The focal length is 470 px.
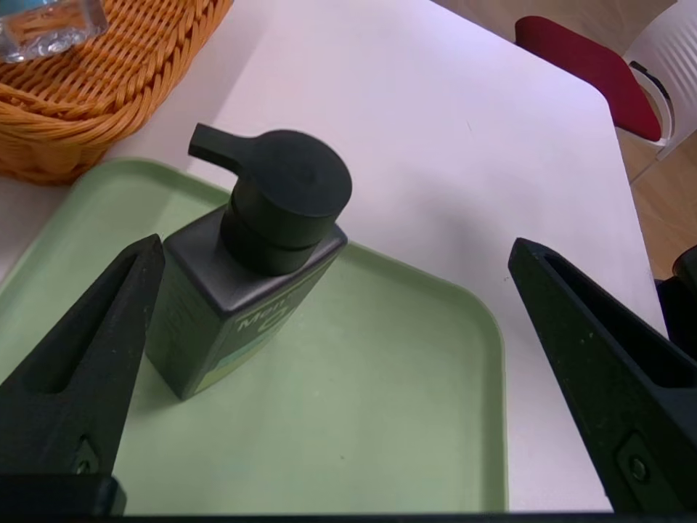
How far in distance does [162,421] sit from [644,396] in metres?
0.190

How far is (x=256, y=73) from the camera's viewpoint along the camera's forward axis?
360mm

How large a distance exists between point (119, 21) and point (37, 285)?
8.35 inches

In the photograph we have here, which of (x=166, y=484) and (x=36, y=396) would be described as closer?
(x=36, y=396)

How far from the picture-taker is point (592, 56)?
1322 mm

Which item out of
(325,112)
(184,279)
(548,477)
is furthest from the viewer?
(325,112)

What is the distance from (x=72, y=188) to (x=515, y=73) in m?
0.471

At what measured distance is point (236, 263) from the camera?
14.6 cm

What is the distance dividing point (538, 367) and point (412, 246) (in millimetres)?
115

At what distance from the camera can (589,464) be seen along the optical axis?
0.971 feet

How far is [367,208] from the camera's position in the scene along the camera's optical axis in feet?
1.090

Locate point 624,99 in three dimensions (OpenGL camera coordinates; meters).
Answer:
(0.695, 0.410, -1.257)

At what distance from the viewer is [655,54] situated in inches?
54.69

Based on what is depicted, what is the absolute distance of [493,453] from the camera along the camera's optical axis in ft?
0.878

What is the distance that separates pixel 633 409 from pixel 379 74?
39.5 cm

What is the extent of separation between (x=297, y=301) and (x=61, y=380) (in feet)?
0.417

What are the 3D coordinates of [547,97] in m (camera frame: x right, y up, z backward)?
(0.213, 0.177, -0.528)

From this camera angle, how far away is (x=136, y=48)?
0.310 meters

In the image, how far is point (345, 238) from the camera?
174 millimetres

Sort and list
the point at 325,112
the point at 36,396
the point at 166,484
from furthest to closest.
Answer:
the point at 325,112 → the point at 166,484 → the point at 36,396

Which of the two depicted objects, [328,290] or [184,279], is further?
[328,290]

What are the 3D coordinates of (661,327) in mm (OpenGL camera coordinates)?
(247, -53, -396)

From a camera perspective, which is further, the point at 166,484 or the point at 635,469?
the point at 166,484
